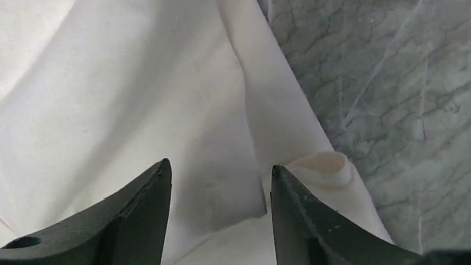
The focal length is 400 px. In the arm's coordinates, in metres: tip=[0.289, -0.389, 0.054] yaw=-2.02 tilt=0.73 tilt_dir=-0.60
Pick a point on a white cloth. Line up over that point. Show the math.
White cloth: pixel (95, 40)
Where the gripper would land: (215, 157)
Error right in the image ≈ -0.049 m
Error up in the image ≈ 0.049 m
Image right, in the arm's axes = (cos(yaw), sin(yaw)) = (cos(-2.02), sin(-2.02)) = (-0.434, -0.901)
Image up, in the arm's axes = (-sin(yaw), cos(yaw)) = (0.901, -0.434)
Move = error right × image right + error up × image up = -0.049 × (-0.434, -0.901) + 0.049 × (0.901, -0.434) = (0.065, 0.023) m
New position = tip + move = (0.289, -0.389) + (0.065, 0.023) = (0.354, -0.366) m
Distance to move = √(0.065² + 0.023²) = 0.069 m
Already lined up (within 0.02 m)? 0.069 ≥ 0.02, so no
